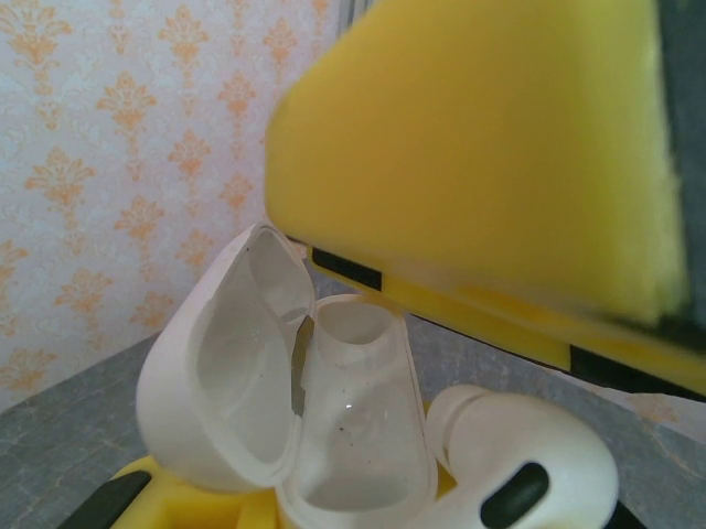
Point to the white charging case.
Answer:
[353, 419]

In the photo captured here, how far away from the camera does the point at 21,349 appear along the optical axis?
1.390 ft

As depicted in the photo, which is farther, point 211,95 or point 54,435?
point 211,95

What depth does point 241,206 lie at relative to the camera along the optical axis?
604 millimetres

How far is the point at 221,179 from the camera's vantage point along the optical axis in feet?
1.820

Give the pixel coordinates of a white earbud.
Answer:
[519,468]

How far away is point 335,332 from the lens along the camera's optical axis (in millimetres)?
94

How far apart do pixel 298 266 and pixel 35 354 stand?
0.467 meters

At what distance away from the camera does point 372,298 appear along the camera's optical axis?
0.096m

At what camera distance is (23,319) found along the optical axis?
415mm

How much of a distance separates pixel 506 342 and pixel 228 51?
50.9 cm

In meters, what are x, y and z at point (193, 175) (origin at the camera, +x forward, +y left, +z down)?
(0.519, 0.185, -0.108)

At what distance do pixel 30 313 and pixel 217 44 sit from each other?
0.341m

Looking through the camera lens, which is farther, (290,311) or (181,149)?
(181,149)

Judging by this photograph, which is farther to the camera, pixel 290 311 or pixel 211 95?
pixel 211 95

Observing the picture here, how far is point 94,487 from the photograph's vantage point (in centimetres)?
37.4

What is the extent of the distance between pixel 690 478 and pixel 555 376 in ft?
0.549

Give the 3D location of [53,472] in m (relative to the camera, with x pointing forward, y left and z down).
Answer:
(0.383, 0.262, 0.184)

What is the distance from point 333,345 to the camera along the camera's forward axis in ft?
0.285
